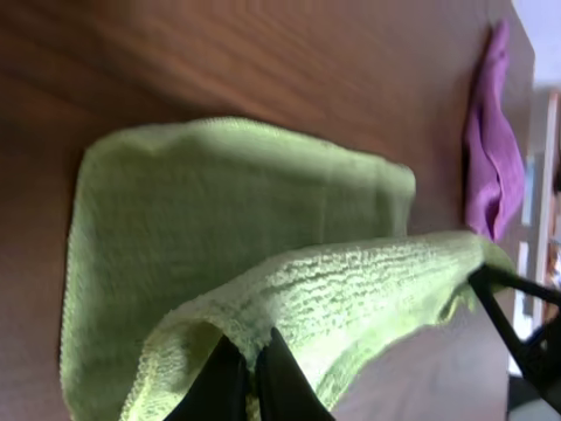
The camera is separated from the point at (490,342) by 0.690 metres.
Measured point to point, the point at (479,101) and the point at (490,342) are 0.433 metres apart.
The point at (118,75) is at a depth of 0.145 metres.
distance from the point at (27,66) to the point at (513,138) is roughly 0.507 metres
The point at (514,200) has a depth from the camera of 0.532 metres.
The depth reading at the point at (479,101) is 0.488 metres.
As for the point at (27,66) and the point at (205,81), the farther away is the point at (205,81).
